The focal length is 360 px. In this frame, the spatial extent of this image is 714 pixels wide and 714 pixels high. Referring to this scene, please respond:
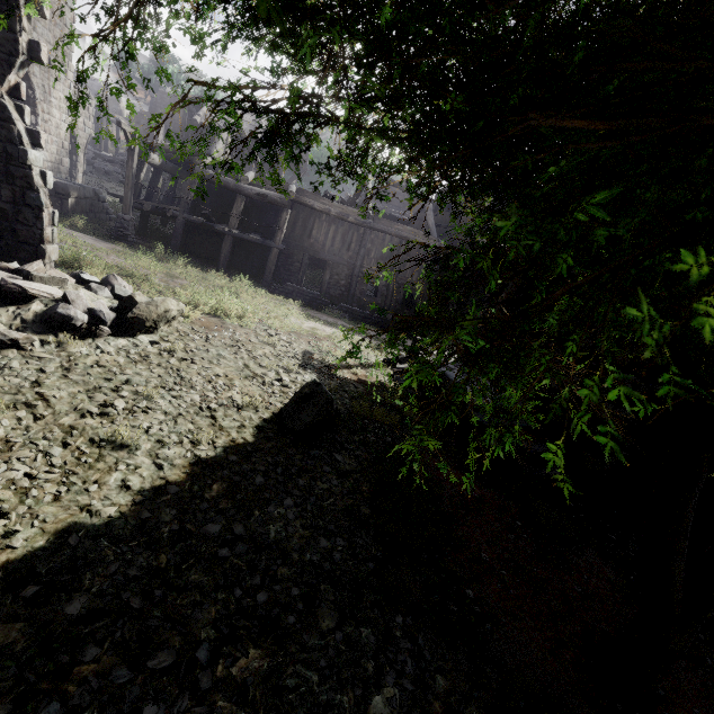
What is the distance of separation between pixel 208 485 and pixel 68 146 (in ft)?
77.4

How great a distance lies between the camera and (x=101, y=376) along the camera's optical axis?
6239 millimetres

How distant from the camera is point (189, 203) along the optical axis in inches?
687

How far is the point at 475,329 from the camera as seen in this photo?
34.6 inches

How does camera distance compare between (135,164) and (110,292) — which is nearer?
(110,292)

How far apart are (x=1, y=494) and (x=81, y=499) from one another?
0.71 metres

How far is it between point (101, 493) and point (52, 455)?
2.90 feet

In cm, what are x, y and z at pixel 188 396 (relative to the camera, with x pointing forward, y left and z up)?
(658, 309, -73)

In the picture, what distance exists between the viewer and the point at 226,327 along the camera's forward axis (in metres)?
10.8

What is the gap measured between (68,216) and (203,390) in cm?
1509

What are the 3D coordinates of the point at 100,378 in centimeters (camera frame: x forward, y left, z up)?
(617, 440, -37)

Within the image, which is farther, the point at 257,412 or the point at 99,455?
the point at 257,412

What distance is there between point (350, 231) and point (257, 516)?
1932 cm

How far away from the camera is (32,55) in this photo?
7.57m

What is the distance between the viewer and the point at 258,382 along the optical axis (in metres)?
8.16

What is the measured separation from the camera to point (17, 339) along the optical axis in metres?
6.00

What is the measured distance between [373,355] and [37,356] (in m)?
10.0

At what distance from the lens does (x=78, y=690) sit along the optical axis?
2.70m

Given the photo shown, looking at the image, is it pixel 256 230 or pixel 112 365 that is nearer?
pixel 112 365

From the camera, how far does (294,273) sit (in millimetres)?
21459

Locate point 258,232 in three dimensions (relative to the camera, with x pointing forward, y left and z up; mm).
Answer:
(20135, 5552, 6979)

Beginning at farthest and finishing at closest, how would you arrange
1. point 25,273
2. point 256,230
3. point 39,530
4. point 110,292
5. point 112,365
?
1. point 256,230
2. point 110,292
3. point 25,273
4. point 112,365
5. point 39,530

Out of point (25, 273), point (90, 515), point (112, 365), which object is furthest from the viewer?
point (25, 273)
